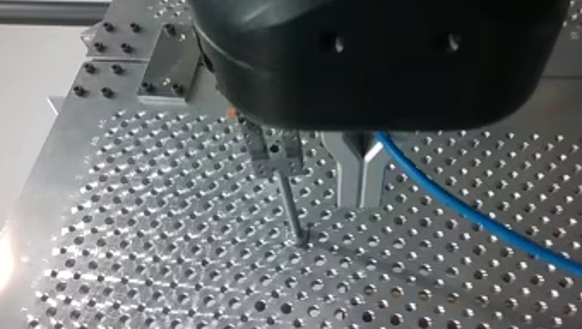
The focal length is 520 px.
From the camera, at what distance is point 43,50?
1553 millimetres

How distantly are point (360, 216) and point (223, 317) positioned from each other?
0.431 feet

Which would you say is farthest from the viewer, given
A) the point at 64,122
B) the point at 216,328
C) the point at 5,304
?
the point at 64,122

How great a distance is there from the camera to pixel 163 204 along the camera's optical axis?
453mm

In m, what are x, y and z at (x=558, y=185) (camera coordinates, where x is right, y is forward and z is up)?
(0.216, 0.409, -0.017)

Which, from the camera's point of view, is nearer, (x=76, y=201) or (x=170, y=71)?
(x=76, y=201)

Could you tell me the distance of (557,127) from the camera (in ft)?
1.442

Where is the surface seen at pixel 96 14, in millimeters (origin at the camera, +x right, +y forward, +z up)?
(-232, 642, 179)

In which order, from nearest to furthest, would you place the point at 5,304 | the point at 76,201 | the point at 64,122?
1. the point at 5,304
2. the point at 76,201
3. the point at 64,122

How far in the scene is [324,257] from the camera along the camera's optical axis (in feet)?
1.327

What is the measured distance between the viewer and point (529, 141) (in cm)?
43.6

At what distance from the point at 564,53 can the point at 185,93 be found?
36.3 centimetres

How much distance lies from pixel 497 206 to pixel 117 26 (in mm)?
433

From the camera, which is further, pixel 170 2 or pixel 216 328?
pixel 170 2

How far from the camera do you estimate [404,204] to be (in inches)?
16.47

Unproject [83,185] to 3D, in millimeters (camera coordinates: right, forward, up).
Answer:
(-183, 471, -19)

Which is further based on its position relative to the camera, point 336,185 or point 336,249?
point 336,185

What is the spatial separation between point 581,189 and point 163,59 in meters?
0.406

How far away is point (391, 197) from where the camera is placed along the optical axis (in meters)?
0.424

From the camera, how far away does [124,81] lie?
53.5cm

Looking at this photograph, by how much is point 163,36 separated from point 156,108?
3.63 inches

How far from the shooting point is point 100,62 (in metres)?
0.553

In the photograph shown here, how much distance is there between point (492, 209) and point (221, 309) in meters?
0.224
